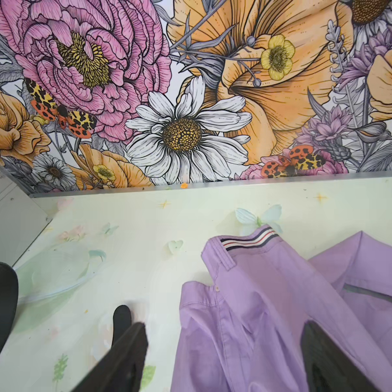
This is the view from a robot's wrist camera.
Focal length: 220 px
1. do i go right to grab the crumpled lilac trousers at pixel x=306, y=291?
yes
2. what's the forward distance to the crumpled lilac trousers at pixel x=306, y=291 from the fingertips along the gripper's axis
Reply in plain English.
The forward offset of the crumpled lilac trousers at pixel x=306, y=291 from the gripper's fingertips along the gripper's axis is 13.8 cm.
